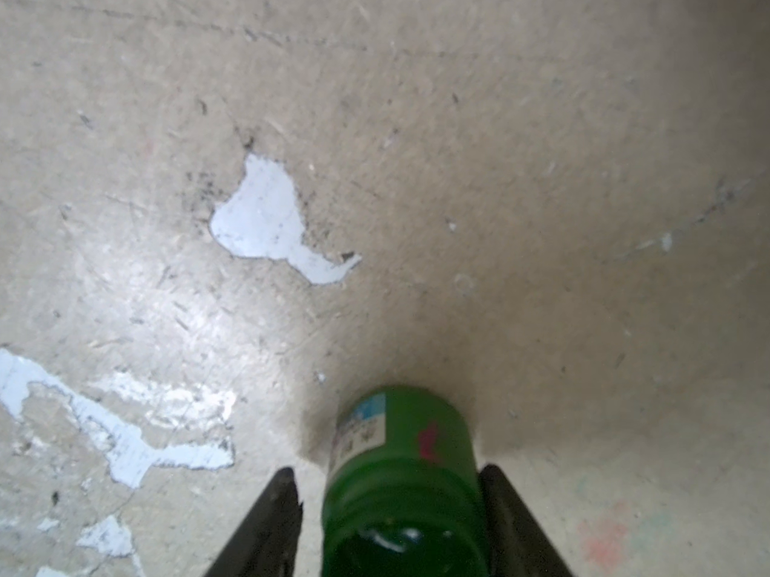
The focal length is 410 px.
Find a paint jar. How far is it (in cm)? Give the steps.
Pixel: (406, 545)
Opposite edges: (323, 504), (483, 504)
Size in the image = 483 - 323 = 160 px
True size ≈ 3.0 cm
Distance = focal length × true size / size in the image = 410 × 3.0 / 160 = 7.7 cm
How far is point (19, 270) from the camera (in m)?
0.089
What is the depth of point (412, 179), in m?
0.084
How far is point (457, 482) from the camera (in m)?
0.077
